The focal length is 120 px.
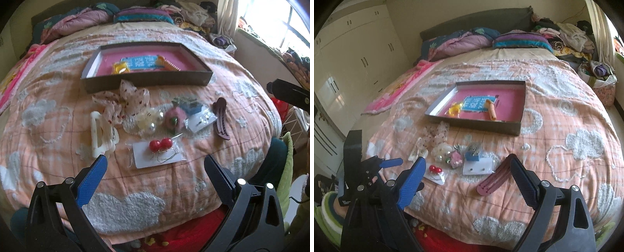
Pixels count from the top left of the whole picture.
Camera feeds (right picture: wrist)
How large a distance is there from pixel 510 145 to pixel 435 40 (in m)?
1.578

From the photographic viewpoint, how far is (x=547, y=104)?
30.2 cm

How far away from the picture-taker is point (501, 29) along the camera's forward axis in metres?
1.368

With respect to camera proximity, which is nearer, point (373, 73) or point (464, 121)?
point (464, 121)

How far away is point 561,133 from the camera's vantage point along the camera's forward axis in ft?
0.746

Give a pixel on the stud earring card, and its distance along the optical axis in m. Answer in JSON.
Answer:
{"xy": [478, 167], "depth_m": 0.240}

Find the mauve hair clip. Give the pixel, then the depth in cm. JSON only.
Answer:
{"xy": [494, 180], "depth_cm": 21.2}

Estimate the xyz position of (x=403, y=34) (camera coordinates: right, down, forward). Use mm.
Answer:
(-1530, -2206, 1867)

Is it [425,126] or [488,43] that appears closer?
[425,126]

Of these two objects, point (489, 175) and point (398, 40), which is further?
point (398, 40)

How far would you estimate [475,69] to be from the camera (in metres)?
0.655

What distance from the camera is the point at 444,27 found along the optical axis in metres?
1.632

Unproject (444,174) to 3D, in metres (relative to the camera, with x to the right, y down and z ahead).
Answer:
(-0.054, 0.107, 0.253)

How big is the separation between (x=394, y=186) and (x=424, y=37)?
2710 mm

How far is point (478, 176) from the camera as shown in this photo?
9.18 inches

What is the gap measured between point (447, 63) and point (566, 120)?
1090 mm

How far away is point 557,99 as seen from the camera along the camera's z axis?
290 millimetres

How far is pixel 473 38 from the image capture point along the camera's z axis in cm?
108.8

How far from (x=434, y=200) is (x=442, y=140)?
14.5 cm
